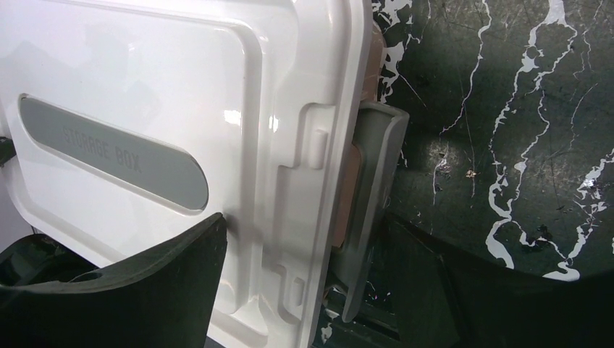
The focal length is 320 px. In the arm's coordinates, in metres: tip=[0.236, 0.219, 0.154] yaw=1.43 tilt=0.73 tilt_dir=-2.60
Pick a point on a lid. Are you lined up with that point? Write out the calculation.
Lid: pixel (179, 101)
Going straight down, the gripper lands at: (303, 217)
Gap right in the image ~ -0.054 m
Gap up in the image ~ 0.053 m
Image right, in the arm's axes = (cos(yaw), sin(yaw)) = (cos(1.43), sin(1.43)) = (0.140, 0.990)
Image up, in the arm's axes = (-sin(yaw), cos(yaw)) = (-0.990, 0.140)
Move = gap right * image right + gap up * image up = -0.054 * (0.140, 0.990) + 0.053 * (-0.990, 0.140) = (-0.060, -0.046) m
New position = tip + move = (0.236, 0.219) + (-0.060, -0.046) = (0.176, 0.173) m
Distance to move = sqrt((-0.060)**2 + (-0.046)**2) = 0.076 m
Lined up (within 0.02 m)? 0.076 >= 0.02, so no
